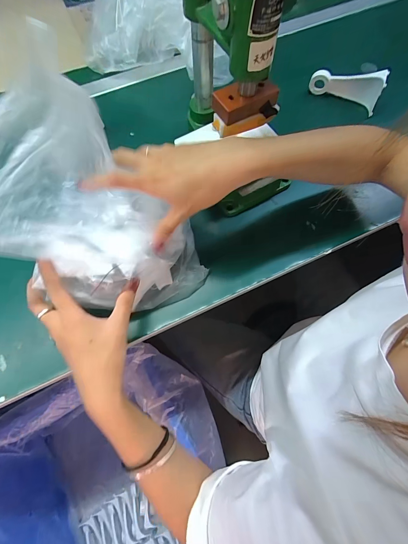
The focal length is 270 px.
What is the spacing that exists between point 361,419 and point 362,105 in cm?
50.5

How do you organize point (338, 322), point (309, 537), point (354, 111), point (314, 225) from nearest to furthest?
point (309, 537), point (338, 322), point (314, 225), point (354, 111)

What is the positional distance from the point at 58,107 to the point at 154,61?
0.323m

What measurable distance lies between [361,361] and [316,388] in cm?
5.1

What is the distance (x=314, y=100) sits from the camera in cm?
48.6

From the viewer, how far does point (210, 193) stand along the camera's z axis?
10.65 inches

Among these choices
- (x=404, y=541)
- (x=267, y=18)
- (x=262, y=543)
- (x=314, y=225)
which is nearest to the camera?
(x=404, y=541)

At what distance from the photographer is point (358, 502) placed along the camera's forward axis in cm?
15.9

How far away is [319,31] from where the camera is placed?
0.568 metres

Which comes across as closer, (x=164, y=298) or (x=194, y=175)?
(x=194, y=175)

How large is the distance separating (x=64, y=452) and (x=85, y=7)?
3.737ft

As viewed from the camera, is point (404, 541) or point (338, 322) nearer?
point (404, 541)

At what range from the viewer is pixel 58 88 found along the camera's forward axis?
25.7cm

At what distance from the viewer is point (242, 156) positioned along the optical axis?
254mm

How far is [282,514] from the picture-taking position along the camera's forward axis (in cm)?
19.0

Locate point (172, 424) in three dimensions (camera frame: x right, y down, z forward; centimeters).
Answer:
(-6.3, 30.5, 53.5)

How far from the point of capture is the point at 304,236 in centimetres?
38.6

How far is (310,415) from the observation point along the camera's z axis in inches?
9.98

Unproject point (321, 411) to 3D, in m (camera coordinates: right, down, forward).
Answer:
(0.107, 0.128, 0.245)

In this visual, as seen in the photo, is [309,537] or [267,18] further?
[267,18]

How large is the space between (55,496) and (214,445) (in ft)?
1.599

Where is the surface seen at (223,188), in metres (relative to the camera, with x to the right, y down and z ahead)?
(0.019, -0.084, 0.266)

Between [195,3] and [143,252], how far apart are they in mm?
275
